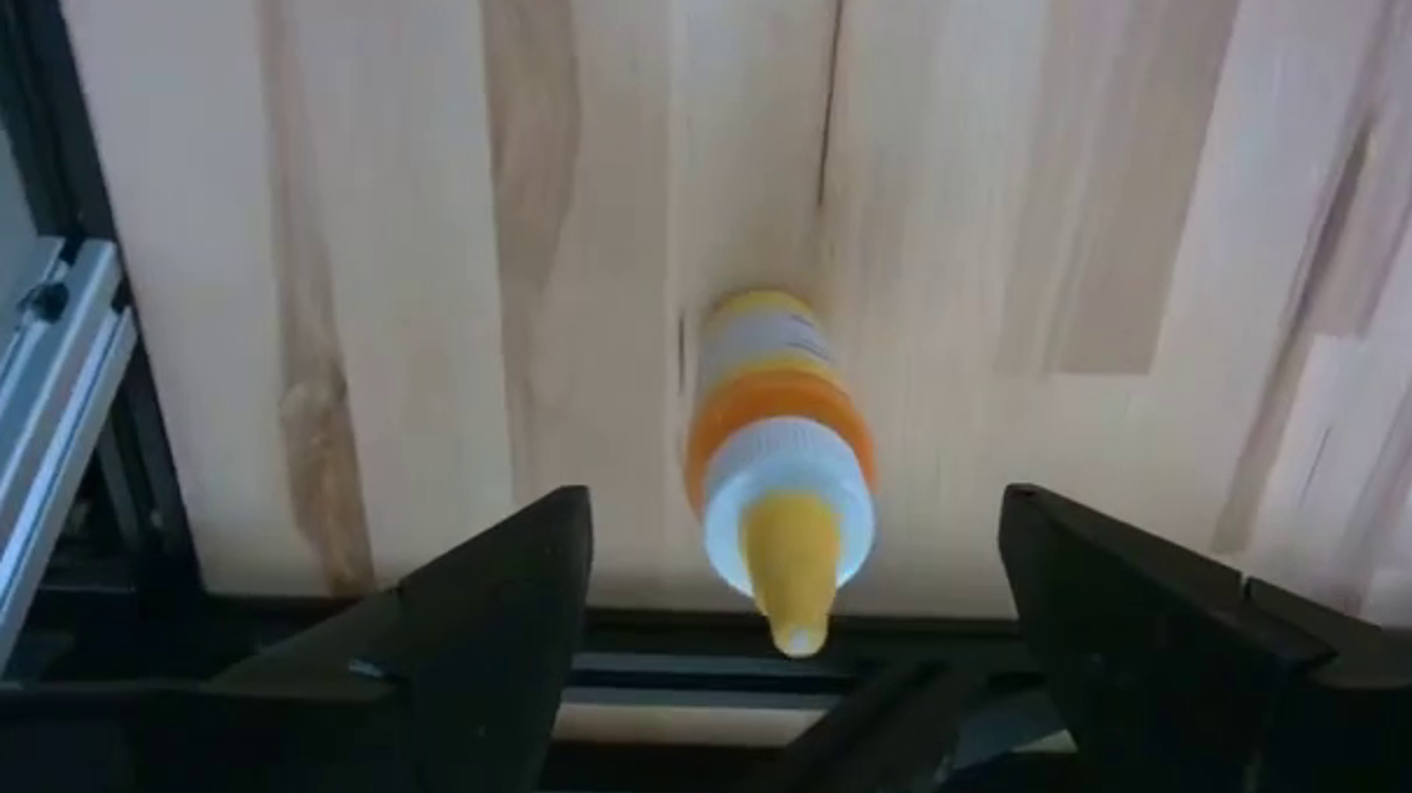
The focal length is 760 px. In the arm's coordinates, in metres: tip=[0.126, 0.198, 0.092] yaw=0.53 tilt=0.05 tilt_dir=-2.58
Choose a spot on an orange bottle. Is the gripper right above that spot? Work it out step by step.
Orange bottle: pixel (776, 458)
Where the gripper would land: (814, 491)
Error right in the picture: about -0.006 m
Error up in the picture: about 0.004 m
Picture right, in the arm's axes = (cos(yaw), sin(yaw)) = (cos(0.53), sin(0.53)) = (0.863, 0.506)
Picture up, in the arm's axes = (-sin(yaw), cos(yaw)) = (-0.506, 0.863)
Move = error right * picture right + error up * picture up = -0.006 * (0.863, 0.506) + 0.004 * (-0.506, 0.863) = (-0.007, 0.000) m
Goal = tip + move = (0.126, 0.198) + (-0.007, 0.000) = (0.119, 0.198) m
Distance to move = sqrt((-0.007)^2 + 0.000^2) = 0.007 m
Lined up (within 0.02 m)? 0.007 < 0.02, so yes
